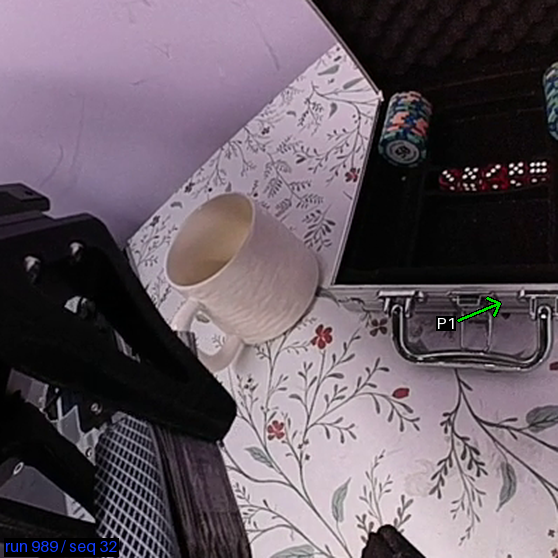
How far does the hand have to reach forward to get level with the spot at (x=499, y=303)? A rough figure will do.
166 millimetres
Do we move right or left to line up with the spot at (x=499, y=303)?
right
